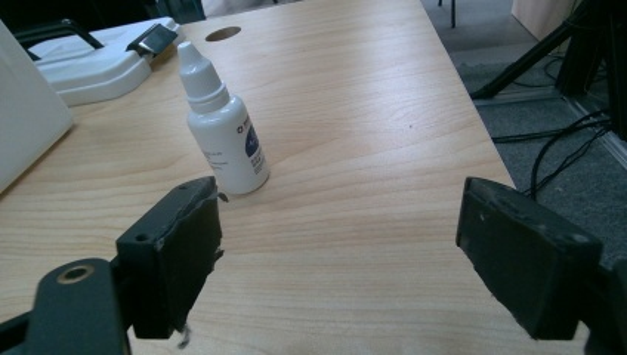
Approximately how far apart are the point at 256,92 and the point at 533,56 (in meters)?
1.262

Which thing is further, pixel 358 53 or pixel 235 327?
pixel 358 53

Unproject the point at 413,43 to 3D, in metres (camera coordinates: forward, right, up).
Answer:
(0.289, 0.091, 0.121)

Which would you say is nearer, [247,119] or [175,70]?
[247,119]

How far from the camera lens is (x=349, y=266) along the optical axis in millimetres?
139

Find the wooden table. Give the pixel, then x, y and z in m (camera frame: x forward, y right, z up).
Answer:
(370, 111), at (0.223, 0.040, 0.045)

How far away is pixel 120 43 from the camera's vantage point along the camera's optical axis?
1.180 feet

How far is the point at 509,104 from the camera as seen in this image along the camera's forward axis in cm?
121.8

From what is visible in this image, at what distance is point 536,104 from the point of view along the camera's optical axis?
118.7cm

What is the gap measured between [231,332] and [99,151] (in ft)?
0.681

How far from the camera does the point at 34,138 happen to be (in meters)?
0.261

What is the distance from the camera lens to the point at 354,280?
13.4cm

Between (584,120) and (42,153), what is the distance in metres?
1.383

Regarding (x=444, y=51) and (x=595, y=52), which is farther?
(x=595, y=52)

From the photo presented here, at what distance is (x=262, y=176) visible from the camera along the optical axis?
186 mm

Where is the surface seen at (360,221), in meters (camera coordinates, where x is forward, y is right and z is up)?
(0.156, 0.023, -0.021)

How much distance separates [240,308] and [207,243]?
62 mm

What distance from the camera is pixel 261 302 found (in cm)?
13.5
